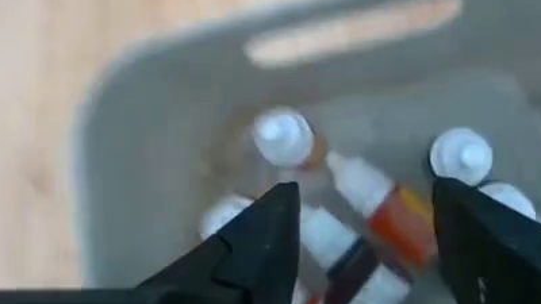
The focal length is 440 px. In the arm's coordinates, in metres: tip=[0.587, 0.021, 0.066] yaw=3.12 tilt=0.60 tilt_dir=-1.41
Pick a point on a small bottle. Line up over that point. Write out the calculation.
Small bottle: at (395, 211)
Going straight down, the gripper lands at: (368, 199)
Error right in the picture ≈ 0.008 m
Error up in the picture ≈ -0.005 m
Picture right, in the arm's axes = (cos(yaw), sin(yaw)) = (cos(3.12), sin(3.12)) = (-1.000, 0.022)
Picture up, in the arm's axes = (-sin(yaw), cos(yaw)) = (-0.022, -1.000)
Move = error right * picture right + error up * picture up = 0.008 * (-1.000, 0.022) + (-0.005) * (-0.022, -1.000) = (-0.008, 0.005) m
Goal = tip + move = (0.587, 0.021) + (-0.008, 0.005) = (0.579, 0.026) m
Length of the move = sqrt((-0.008)^2 + 0.005^2) = 0.009 m
Lined up to begin with (within 0.02 m)? 0.009 < 0.02, so yes
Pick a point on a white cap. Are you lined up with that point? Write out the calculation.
White cap: at (363, 183)
Going straight down, the gripper lands at: (368, 199)
Error right in the picture ≈ -0.002 m
Error up in the picture ≈ 0.005 m
Picture right, in the arm's axes = (cos(yaw), sin(yaw)) = (cos(3.12), sin(3.12)) = (-1.000, 0.022)
Picture up, in the arm's axes = (-sin(yaw), cos(yaw)) = (-0.022, -1.000)
Move = error right * picture right + error up * picture up = -0.002 * (-1.000, 0.022) + 0.005 * (-0.022, -1.000) = (0.002, -0.005) m
Goal = tip + move = (0.587, 0.021) + (0.002, -0.005) = (0.589, 0.016) m
Length of the move = sqrt(0.002^2 + (-0.005)^2) = 0.005 m
Lined up (within 0.02 m)? 0.005 < 0.02, so yes
